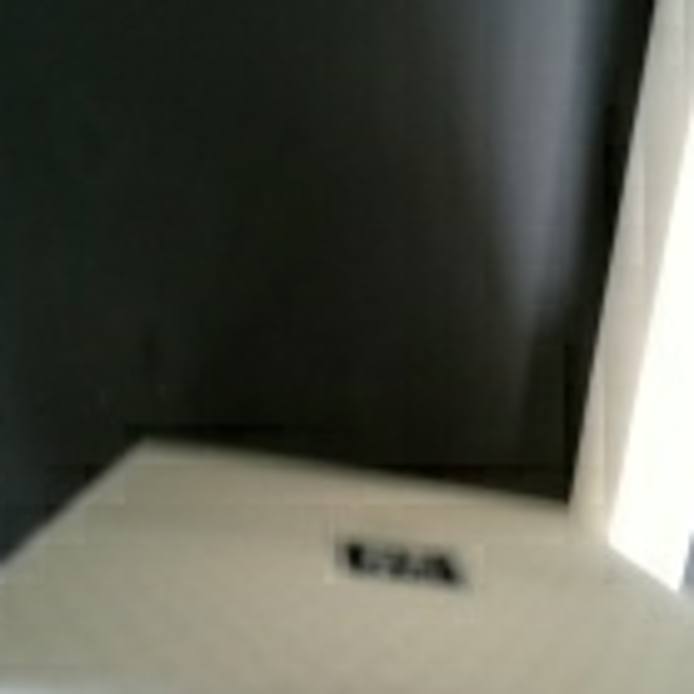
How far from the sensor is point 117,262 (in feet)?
0.685

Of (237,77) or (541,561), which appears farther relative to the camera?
(237,77)

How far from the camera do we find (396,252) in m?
0.208

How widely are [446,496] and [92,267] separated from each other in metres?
0.100

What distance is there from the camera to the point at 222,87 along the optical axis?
19.7 cm

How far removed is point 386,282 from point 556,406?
0.054 m

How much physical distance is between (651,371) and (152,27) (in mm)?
128

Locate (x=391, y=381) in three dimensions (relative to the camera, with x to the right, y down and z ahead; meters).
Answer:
(0.012, 0.005, 0.218)

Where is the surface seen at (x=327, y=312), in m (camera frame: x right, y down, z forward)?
(-0.005, -0.005, 0.212)

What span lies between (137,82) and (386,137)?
0.200 feet

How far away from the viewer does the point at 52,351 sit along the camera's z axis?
21.5 cm

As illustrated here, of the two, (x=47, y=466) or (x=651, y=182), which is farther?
(x=47, y=466)

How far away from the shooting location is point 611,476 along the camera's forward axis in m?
0.199

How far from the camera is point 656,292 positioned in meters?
0.179

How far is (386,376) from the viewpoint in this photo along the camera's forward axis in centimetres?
21.7

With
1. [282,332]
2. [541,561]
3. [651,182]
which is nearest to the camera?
[541,561]

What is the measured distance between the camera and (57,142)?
0.201 m

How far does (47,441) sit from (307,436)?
0.229ft

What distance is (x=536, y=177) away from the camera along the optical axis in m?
0.202

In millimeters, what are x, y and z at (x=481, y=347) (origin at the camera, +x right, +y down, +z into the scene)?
(37, 0, 215)

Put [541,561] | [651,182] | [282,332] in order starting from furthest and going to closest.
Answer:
[282,332] > [651,182] > [541,561]
